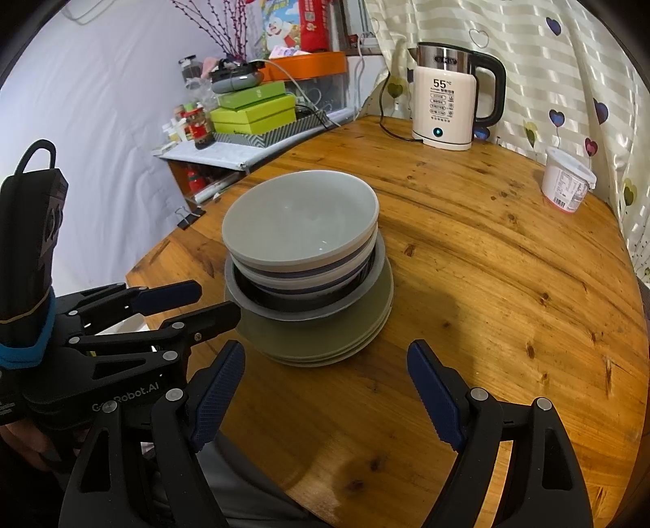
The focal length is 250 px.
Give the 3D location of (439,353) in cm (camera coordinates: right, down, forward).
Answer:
(9.6, 6.5, 18.6)

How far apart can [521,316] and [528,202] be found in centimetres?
24.3

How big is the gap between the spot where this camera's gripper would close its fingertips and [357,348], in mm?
60

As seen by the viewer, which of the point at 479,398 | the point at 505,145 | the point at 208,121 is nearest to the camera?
the point at 479,398

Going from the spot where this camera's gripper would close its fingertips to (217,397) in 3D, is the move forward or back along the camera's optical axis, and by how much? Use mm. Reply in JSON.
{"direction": "back", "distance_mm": 50}

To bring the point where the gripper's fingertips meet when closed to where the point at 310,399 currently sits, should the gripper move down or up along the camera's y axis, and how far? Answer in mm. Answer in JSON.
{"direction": "down", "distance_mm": 60}

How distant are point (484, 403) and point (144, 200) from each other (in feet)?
4.126

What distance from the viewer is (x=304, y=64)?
502 mm

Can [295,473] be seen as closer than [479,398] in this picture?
No

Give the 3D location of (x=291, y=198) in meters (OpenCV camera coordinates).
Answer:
(-0.027, -0.064, 0.198)

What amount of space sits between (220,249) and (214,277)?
48mm

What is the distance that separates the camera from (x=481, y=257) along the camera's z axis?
0.798ft

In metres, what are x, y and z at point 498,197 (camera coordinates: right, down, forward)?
(0.277, -0.125, 0.313)

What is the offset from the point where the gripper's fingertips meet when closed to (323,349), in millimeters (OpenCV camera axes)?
(-2, 16, 41)

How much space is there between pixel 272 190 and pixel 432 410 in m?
0.190

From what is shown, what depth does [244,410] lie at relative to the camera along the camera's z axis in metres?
0.176

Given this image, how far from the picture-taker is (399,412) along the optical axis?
0.529ft

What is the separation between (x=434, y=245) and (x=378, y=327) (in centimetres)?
13.5

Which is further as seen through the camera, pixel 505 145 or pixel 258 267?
pixel 505 145

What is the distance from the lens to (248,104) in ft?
1.638

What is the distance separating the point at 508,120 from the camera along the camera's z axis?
0.397m

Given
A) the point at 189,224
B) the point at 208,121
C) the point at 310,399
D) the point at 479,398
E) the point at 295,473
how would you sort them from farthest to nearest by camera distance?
the point at 208,121 > the point at 189,224 > the point at 310,399 > the point at 295,473 > the point at 479,398

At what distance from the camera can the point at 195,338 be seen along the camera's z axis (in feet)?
0.401

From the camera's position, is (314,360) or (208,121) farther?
(208,121)

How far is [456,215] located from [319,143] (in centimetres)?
34.4

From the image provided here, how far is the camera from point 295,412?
17.2 centimetres

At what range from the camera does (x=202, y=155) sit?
0.604m
